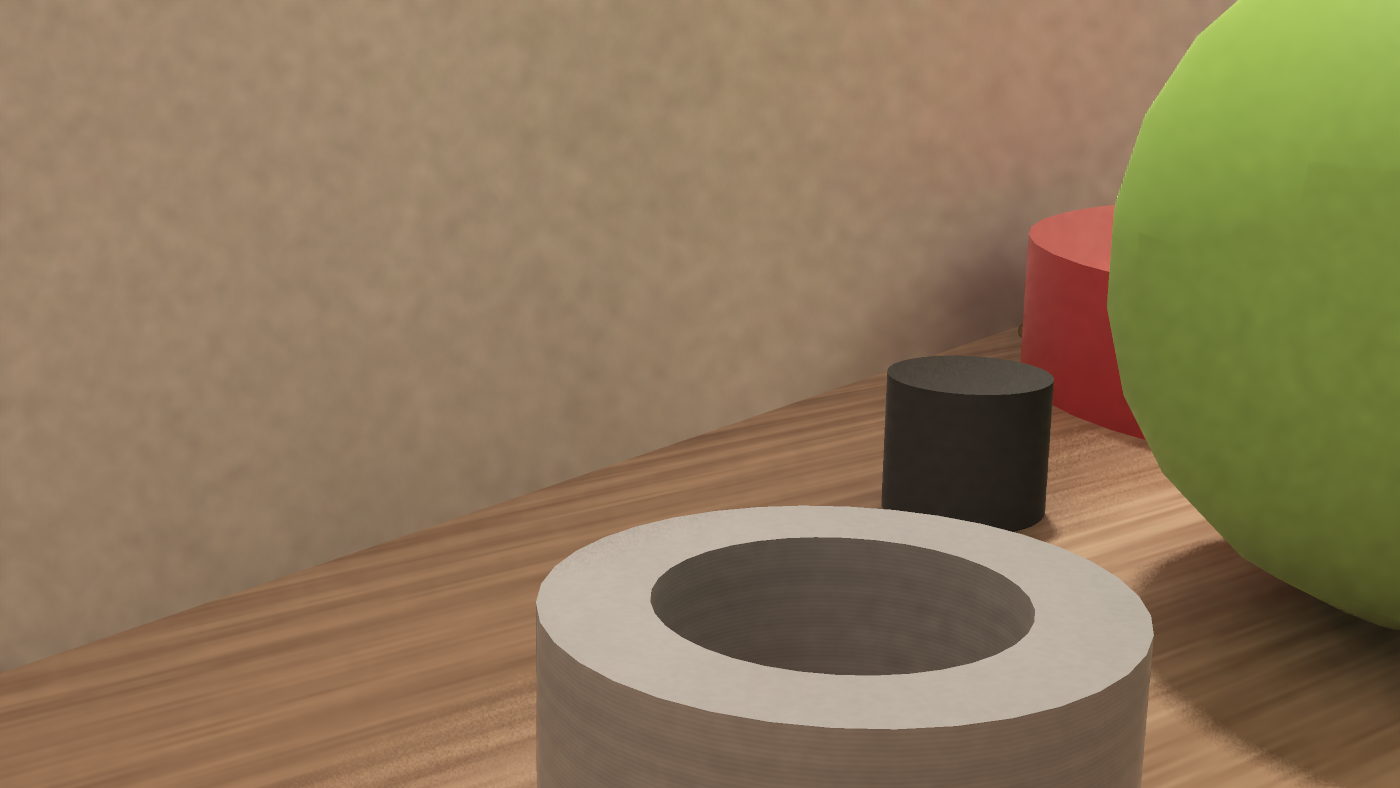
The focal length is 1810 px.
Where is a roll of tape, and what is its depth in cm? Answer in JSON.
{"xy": [837, 621], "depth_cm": 16.9}
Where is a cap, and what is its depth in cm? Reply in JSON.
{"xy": [968, 439], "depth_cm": 22.5}
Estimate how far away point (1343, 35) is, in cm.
17.1
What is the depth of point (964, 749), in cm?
12.9
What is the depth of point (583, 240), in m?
0.24
